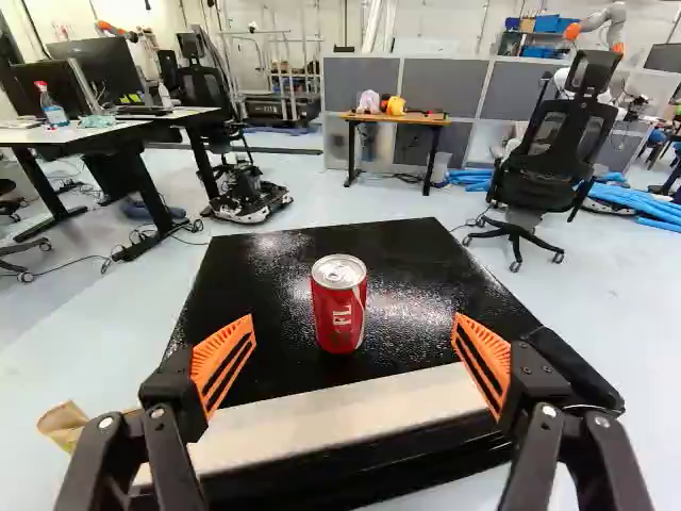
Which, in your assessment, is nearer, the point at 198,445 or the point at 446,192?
the point at 198,445

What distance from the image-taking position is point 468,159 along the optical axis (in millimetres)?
3022

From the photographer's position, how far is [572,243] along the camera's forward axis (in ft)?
6.644

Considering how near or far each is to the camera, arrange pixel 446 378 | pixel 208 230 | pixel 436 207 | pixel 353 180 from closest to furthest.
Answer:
pixel 446 378 < pixel 208 230 < pixel 436 207 < pixel 353 180

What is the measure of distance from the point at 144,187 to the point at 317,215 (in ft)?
4.092

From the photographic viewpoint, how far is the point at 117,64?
60.00 inches

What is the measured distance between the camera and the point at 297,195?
267.1 centimetres

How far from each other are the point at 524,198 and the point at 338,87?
7.279ft

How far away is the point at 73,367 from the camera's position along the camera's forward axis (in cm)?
109.9

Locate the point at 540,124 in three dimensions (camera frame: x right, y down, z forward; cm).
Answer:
(105.3, -79.1, 139.8)

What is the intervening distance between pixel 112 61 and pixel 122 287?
1406 millimetres

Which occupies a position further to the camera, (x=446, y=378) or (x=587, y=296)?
(x=587, y=296)

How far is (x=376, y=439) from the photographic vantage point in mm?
230

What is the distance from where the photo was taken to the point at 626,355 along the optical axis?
1.226 m

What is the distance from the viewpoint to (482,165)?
3.038 meters

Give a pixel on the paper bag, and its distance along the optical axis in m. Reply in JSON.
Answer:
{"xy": [64, 423], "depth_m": 0.655}

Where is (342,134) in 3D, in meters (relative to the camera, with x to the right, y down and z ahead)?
(-0.106, -1.590, 3.078)

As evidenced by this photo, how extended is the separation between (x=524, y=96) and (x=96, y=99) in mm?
3619

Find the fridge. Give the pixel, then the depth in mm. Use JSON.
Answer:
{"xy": [426, 281], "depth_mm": 396}
